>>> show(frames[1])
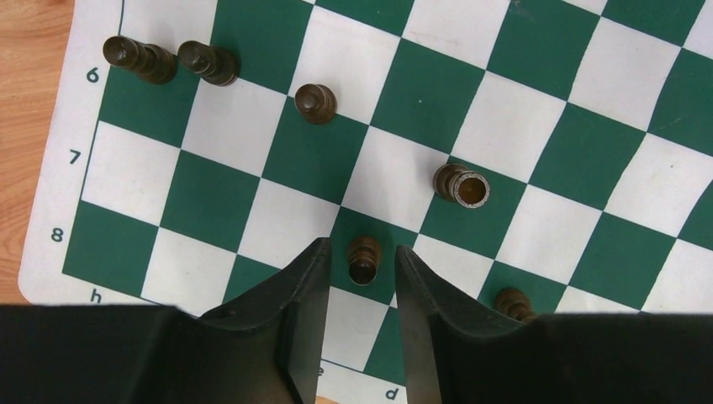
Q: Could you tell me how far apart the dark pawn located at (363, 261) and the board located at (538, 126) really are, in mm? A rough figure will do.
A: 94 mm
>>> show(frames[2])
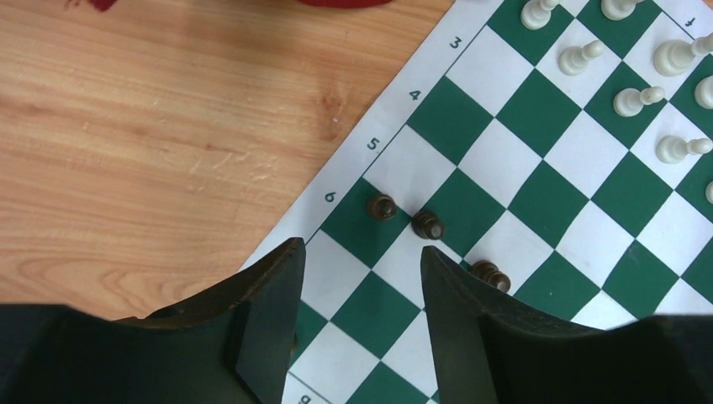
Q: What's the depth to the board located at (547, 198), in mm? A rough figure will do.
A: 207 mm
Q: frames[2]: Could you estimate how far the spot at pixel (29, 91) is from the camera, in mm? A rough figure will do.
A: 190 mm
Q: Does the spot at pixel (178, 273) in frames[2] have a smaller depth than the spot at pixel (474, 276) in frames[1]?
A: No
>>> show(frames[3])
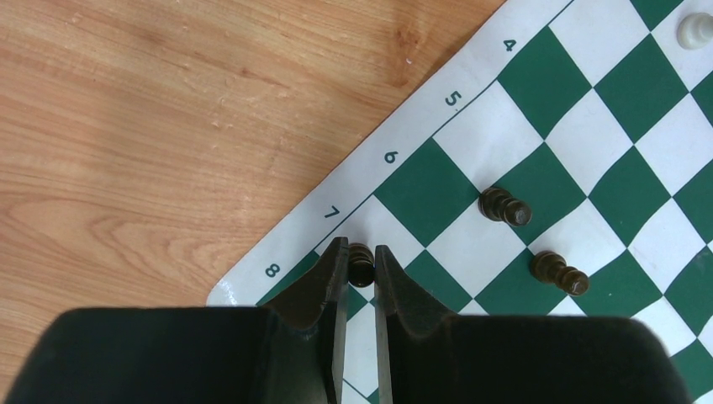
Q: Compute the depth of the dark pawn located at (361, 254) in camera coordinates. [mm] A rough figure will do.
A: 161 mm
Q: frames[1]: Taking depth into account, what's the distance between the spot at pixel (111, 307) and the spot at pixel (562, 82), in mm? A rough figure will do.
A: 171 mm
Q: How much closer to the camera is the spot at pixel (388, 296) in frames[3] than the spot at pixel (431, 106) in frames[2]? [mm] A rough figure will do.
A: 111 mm
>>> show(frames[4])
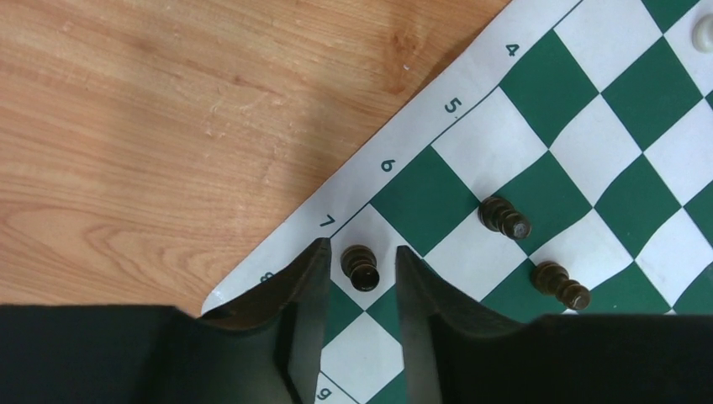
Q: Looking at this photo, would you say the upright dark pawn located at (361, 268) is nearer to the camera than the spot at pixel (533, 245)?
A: Yes
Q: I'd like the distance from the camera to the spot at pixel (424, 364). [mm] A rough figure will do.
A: 82 mm
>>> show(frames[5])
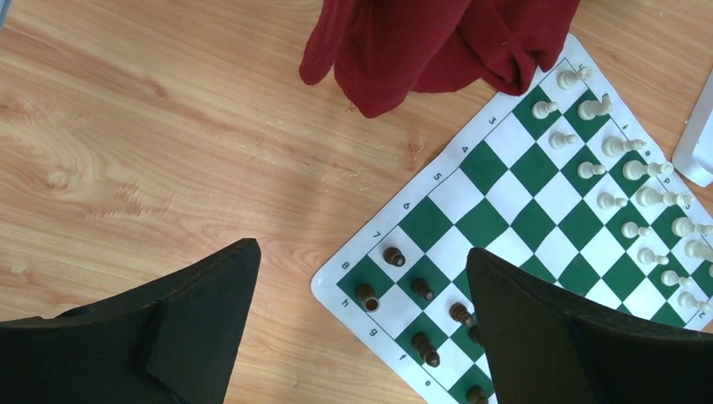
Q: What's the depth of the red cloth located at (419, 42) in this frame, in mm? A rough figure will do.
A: 143 mm
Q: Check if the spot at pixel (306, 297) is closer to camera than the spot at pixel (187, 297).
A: No
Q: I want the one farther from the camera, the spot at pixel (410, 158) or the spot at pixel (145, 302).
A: The spot at pixel (410, 158)
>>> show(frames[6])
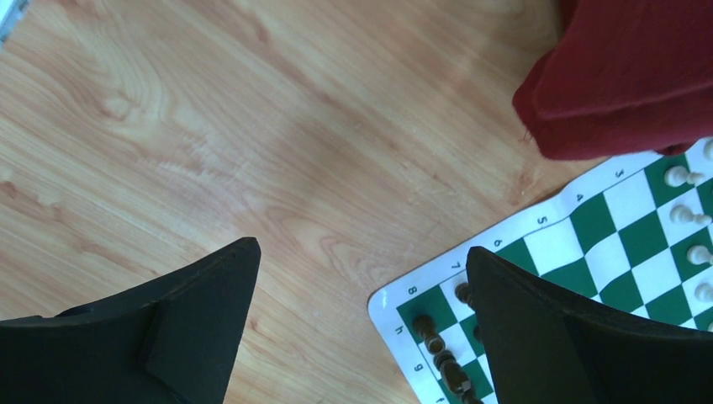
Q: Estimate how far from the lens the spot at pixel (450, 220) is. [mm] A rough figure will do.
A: 268 mm
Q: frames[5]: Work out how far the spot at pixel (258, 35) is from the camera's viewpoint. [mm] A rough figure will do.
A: 290 mm
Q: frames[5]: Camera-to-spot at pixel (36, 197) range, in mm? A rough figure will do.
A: 272 mm
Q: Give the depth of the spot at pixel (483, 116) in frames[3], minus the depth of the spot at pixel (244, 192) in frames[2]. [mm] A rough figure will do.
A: -36 mm
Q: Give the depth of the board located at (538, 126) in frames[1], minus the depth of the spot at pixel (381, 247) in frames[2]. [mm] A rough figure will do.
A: -48 mm
